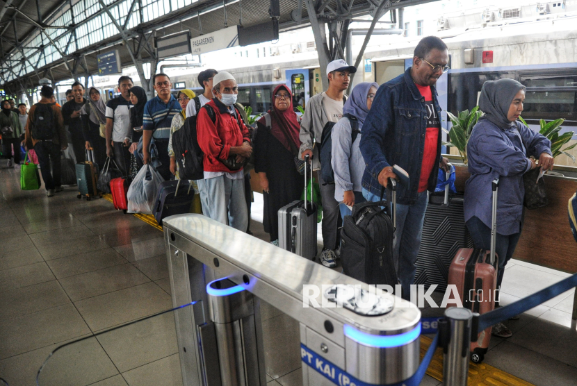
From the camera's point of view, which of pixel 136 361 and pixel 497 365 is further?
pixel 497 365

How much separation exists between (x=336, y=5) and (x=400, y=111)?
6.35m

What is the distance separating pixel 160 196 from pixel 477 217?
9.92 feet

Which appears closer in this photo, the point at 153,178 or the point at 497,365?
the point at 497,365

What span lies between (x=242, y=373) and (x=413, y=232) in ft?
5.82

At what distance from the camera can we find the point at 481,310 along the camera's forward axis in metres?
2.46

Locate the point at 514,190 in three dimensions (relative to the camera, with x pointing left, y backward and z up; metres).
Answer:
(-1.30, -2.69, 0.01)

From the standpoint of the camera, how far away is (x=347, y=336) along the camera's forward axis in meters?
0.86

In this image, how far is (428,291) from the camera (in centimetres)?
343

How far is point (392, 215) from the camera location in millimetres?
2477

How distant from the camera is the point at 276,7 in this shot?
7.18 metres

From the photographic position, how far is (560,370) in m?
2.41

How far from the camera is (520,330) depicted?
284 cm

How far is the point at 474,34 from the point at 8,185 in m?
8.94

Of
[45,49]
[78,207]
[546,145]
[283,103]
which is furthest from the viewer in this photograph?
[45,49]

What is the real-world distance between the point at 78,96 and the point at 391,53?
17.4 ft

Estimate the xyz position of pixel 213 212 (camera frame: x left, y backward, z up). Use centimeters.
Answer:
(61, -379, -16)

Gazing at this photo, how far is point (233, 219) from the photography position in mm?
4004

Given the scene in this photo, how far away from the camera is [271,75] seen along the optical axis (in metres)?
10.6

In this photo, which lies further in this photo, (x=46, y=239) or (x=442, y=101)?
(x=442, y=101)

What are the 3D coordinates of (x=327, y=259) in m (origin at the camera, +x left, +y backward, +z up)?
(-0.34, -4.01, -0.57)

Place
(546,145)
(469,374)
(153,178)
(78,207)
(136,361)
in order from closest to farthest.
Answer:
1. (136,361)
2. (469,374)
3. (546,145)
4. (153,178)
5. (78,207)

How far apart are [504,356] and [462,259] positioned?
1.89 ft
